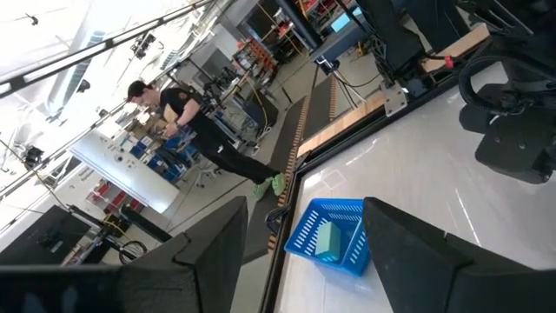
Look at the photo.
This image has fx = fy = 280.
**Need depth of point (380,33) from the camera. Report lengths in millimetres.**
493 mm

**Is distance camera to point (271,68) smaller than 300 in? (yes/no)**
yes

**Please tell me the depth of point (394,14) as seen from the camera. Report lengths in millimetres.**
475 mm

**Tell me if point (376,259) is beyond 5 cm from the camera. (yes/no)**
yes

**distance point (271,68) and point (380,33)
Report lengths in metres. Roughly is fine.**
4.88 m

